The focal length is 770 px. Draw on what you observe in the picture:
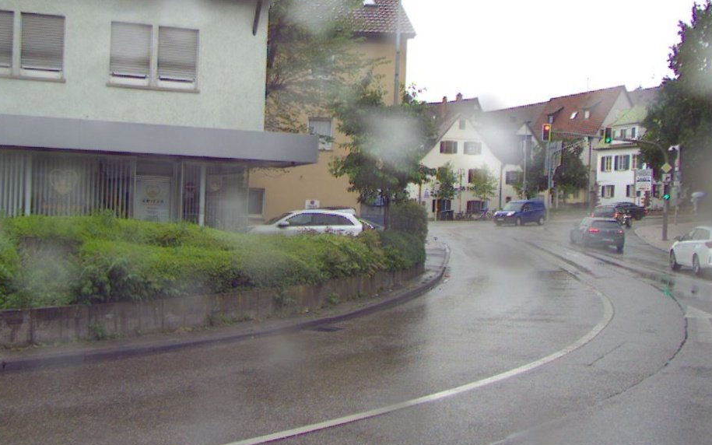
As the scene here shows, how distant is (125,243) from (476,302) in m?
6.74

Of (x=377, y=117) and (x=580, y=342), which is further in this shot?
(x=377, y=117)

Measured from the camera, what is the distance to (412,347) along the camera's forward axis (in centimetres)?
2056

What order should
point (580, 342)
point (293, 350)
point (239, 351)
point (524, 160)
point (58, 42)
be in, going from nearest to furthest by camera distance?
point (580, 342) → point (239, 351) → point (293, 350) → point (58, 42) → point (524, 160)

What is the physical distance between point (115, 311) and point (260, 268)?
9.75 ft

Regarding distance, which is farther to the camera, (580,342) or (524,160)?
(524,160)

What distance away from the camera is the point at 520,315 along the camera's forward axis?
12755mm

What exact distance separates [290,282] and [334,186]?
2014 centimetres

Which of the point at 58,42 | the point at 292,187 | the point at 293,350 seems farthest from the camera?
the point at 292,187

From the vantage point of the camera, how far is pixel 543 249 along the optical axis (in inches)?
1265

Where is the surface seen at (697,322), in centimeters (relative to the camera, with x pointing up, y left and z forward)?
(-139, -484, 1227)

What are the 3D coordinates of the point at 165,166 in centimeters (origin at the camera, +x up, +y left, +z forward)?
(137, 487, 1905)

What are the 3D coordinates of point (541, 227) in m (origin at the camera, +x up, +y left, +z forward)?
(-0.30, -10.65, 48.43)

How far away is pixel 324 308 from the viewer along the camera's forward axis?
1300 cm

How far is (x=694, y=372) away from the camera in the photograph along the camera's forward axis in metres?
8.38

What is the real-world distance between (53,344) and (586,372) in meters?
5.82

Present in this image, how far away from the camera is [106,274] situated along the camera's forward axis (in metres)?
9.44

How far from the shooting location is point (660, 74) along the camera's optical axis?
256 feet

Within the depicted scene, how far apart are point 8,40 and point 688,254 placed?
20.8m

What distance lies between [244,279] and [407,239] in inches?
331

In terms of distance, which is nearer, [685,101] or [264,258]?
[264,258]

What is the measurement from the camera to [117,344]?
8.86 metres

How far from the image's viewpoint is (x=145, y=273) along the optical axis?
32.0 feet
